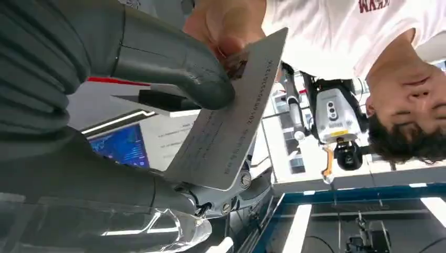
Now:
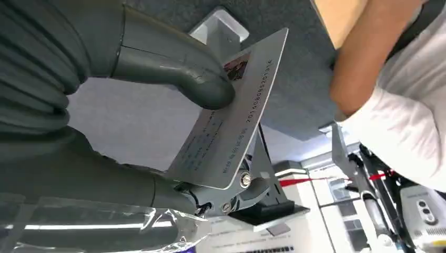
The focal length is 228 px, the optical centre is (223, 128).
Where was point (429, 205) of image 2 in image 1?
[335, 105]
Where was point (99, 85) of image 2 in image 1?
out of view
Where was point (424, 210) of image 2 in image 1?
[330, 109]
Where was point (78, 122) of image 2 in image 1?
out of view
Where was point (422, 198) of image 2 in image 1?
[331, 100]
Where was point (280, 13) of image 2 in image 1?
out of view
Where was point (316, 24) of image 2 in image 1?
out of view
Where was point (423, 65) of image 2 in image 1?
out of view
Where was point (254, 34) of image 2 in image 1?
out of view
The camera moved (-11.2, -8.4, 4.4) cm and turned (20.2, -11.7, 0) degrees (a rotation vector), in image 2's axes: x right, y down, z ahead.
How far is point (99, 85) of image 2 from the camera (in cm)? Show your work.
Match in image 1: out of view, so can't triangulate
Depth ≈ 161.8 cm
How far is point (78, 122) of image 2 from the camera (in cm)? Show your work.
Match in image 1: out of view, so can't triangulate
Depth ≈ 201.8 cm
